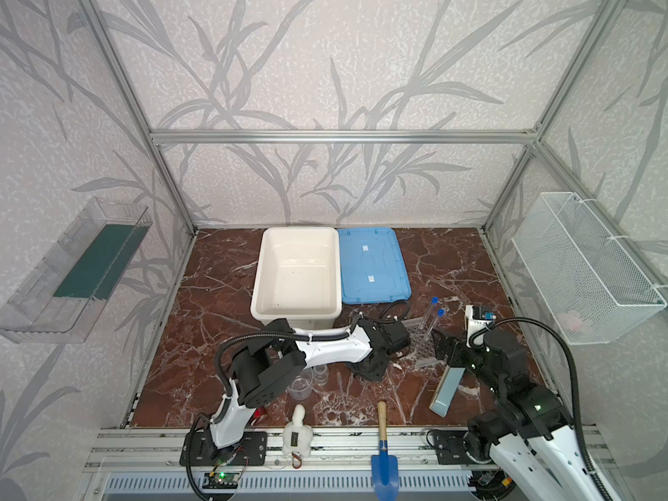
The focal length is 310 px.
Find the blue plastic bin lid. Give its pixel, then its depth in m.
(380, 276), 1.080 m
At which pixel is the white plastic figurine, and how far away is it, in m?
(297, 436), 0.737 m
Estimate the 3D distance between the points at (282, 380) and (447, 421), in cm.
54.6
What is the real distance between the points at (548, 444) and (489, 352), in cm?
15.3
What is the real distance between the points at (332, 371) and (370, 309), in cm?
23.7
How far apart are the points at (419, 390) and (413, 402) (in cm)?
3.6
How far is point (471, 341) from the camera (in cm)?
65.6
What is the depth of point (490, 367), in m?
0.581
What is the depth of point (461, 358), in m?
0.679
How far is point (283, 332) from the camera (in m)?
0.511
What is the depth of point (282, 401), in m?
0.829
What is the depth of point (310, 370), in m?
0.786
